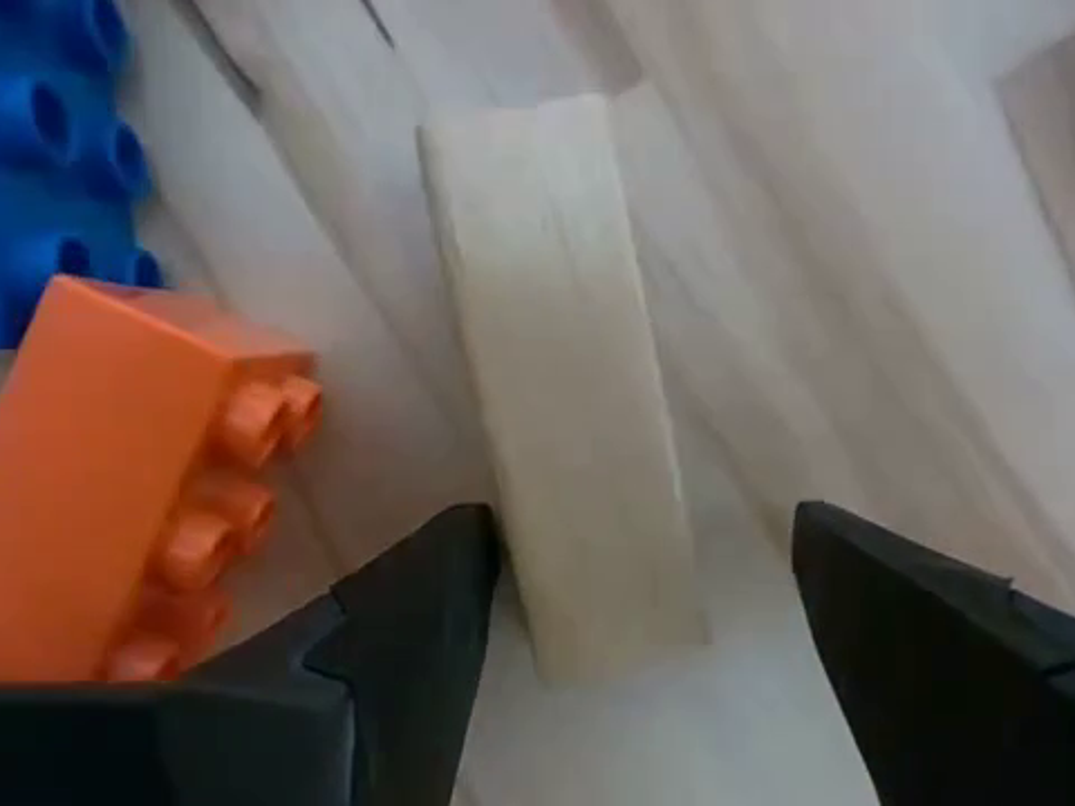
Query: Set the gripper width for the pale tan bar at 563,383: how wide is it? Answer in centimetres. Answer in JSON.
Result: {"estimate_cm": 2.4}
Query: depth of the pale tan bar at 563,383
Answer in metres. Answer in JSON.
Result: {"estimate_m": 0.095}
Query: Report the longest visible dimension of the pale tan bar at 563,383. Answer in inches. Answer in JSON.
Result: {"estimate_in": 3.0}
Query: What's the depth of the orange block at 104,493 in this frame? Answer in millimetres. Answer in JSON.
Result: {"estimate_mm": 74}
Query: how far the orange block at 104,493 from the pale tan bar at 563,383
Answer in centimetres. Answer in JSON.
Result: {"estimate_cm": 5.3}
